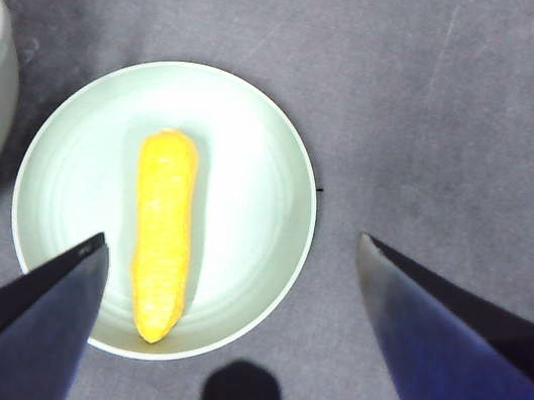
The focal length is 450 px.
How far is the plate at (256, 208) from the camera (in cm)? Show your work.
Real size ≈ 19.7 cm
Edge pixels: (67, 100), (267, 314)
Size in pixels = √((267 - 67)² + (314 - 100)²) = 293 px
Depth = focal length × real size / size in pixels = 450 × 19.7 / 293 = 30.3 cm
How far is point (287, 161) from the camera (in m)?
0.33
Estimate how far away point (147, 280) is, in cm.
27.6
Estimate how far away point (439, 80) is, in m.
0.36
